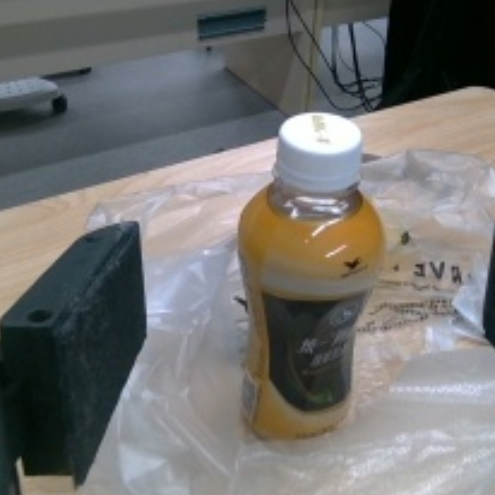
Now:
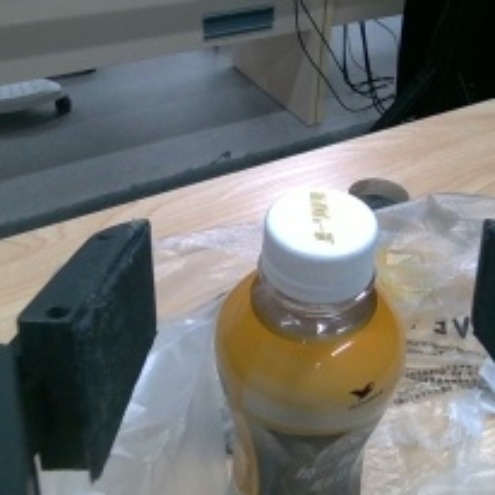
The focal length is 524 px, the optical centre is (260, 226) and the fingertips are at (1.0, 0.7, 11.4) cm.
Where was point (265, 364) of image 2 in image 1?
[279, 243]
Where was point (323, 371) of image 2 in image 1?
[323, 245]
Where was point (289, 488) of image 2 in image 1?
[294, 364]
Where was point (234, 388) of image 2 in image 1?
[253, 271]
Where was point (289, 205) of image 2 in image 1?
[297, 124]
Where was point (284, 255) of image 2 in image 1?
[295, 154]
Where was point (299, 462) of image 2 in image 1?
[302, 333]
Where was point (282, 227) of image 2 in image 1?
[293, 135]
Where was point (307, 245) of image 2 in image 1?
[312, 146]
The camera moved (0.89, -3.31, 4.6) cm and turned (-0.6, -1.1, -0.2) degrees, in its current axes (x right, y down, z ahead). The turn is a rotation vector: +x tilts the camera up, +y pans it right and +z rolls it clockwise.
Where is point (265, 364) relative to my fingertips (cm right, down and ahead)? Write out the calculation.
In image 1: (279, 243)
Lens distortion: small
Without the rotation = (279, 243) rotated by (0.6, 1.1, 0.2) degrees = (289, 238)
Disparity in y = 238 − 364 = -126 px
Pixels from centre = 238 − 226 = 12 px
Depth = (focal length × move down − pixels from centre × move ahead) / disparity = (524 × (-3.31) − 12 × 4.6) / (-126) = (-1734.44 − 55.2) / (-126) = -1789.64 / (-126) = 14.2 cm
Right of the camera = (x − centre x) × depth / focal length = (265 − 260) × 14.2 / 524 = 0.1 cm
Down from the camera = (y − centre y) × depth / focal length = (364 − 226) × 14.2 / 524 = 3.7 cm
From the fingertips = (right, down, depth) − fingertips = (0.1, 3.7, 14.2) − (1.0, 0.7, 11.4) = (-0.9, 3.0, 2.8) cm
Would closing now pinch that exact spot? no
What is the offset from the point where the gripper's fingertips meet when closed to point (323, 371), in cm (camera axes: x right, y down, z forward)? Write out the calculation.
In image 1: (323, 245)
Lens distortion: small
Without the rotation = (323, 245) rotated by (0.6, 1.1, 0.2) degrees = (333, 240)
Disparity in y = 240 − 371 = -131 px
Pixels from centre = 240 − 226 = 14 px
Depth = (focal length × move down − pixels from centre × move ahead) / disparity = (524 × (-3.31) − 14 × 4.6) / (-131) = (-1734.44 − 64.4) / (-131) = -1798.84 / (-131) = 13.7 cm
Right of the camera = (x − centre x) × depth / focal length = (323 − 260) × 13.7 / 524 = 1.6 cm
Down from the camera = (y − centre y) × depth / focal length = (371 − 226) × 13.7 / 524 = 3.8 cm
From the fingertips = (right, down, depth) − fingertips = (1.6, 3.8, 13.7) − (1.0, 0.7, 11.4) = (0.6, 3.1, 2.3) cm
Would closing now pinch that exact spot? no
